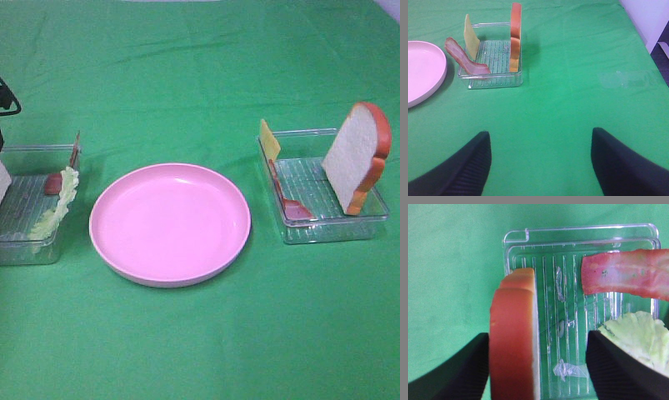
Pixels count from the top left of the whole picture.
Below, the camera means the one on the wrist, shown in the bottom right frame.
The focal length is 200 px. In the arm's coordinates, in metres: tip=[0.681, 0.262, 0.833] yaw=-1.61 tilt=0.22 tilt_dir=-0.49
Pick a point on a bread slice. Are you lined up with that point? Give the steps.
Bread slice: at (512, 338)
Where the gripper would land: (526, 307)
Error right in the picture ≈ -0.015 m
Error up in the picture ≈ 0.016 m, after correcting for the viewing angle (in raw pixels, the point is below the landing spot)
Picture right, in the arm's axes = (cos(yaw), sin(yaw)) = (cos(-1.61), sin(-1.61)) = (-0.039, -0.999)
Picture up, in the arm's axes = (-sin(yaw), cos(yaw)) = (0.999, -0.039)
Move = error right × picture right + error up × picture up = -0.015 × (-0.039, -0.999) + 0.016 × (0.999, -0.039) = (0.017, 0.014) m
Target = tip + move = (0.681, 0.262) + (0.017, 0.014) = (0.698, 0.276) m
Length of the move = √(0.017² + 0.014²) = 0.022 m
Lined up (within 0.02 m)? 0.022 ≥ 0.02, so no
